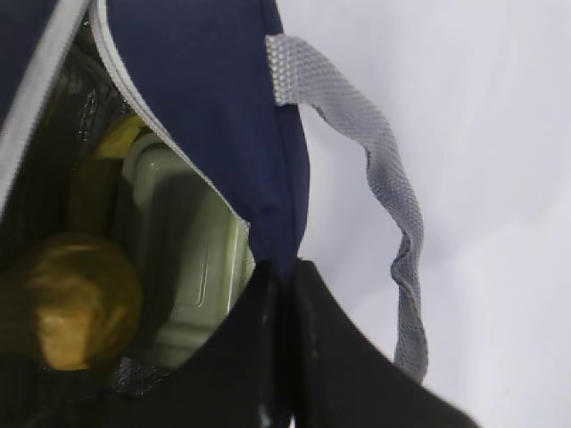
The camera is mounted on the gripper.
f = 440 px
Measure the straight-line distance from the spot at pixel x=466, y=266 to the spot at pixel x=540, y=370. I need it in inches.
Answer: 3.9 inches
Depth of the spot at pixel x=466, y=266 from the viewer, in inches?
Answer: 13.7 inches
Determine whether the spot at pixel x=337, y=35 is located at a distance greater than 8 inches from the camera. Return a boolean.
Answer: true
Compute the norm of the vector from the spot at pixel x=342, y=298 to the spot at pixel x=337, y=35. I need it in inches.
Answer: 8.3 inches
Guess how far the spot at pixel x=353, y=82 is from the lens. I need it in inches.
Answer: 14.0 inches
I need to know: is the spot at pixel x=540, y=370 over 8.7 inches from the camera? Return a boolean.
Answer: true
How far back from the lens is the spot at pixel x=504, y=129, in inches?
Answer: 14.2 inches
Tell me the distance between the camera and the spot at pixel x=342, y=298. I need it in inches.
Answer: 13.3 inches
